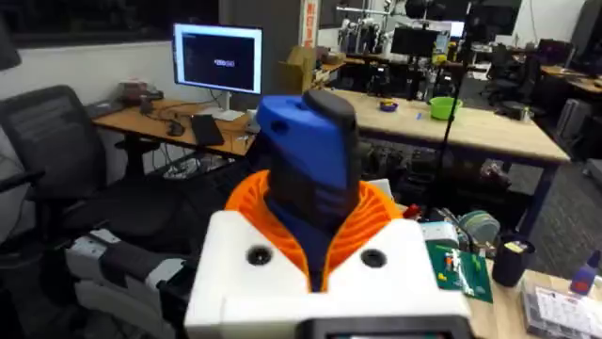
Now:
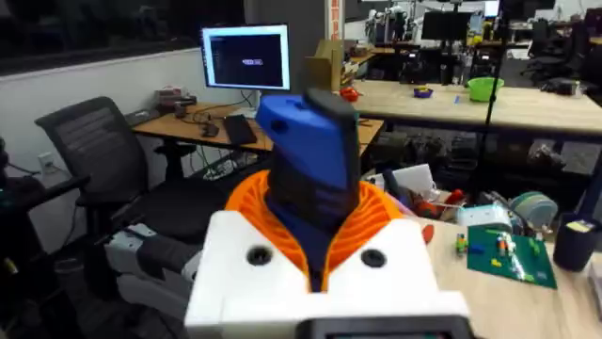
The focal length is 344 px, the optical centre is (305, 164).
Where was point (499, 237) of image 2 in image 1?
[447, 253]
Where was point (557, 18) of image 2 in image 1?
[514, 44]
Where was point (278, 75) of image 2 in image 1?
[250, 78]
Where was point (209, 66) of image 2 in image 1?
[179, 63]
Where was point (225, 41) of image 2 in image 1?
[197, 39]
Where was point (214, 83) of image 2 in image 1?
[184, 80]
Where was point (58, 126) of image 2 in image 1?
[12, 113]
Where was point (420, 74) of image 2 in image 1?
[387, 87]
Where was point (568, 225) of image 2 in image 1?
[506, 245]
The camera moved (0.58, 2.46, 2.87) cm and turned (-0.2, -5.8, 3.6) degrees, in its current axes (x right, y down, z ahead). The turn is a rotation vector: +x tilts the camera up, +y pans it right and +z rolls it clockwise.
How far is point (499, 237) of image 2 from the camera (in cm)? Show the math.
In image 1: (447, 253)
Lens distortion: small
With the camera's turn undone = (447, 253) rotated by (0.2, 5.8, -3.6) degrees = (495, 245)
Shift in y = 245 − 237 = 8 px, too small to triangulate
Depth by eye ≈ 80.1 cm
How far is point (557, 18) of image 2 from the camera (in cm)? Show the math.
In image 1: (514, 44)
Lens distortion: small
With the camera's turn undone = (514, 44) rotated by (0.2, 5.8, -3.6) degrees = (556, 19)
Shift in x = 556 − 557 = -1 px, too small to triangulate
Depth by eye ≈ 592.1 cm
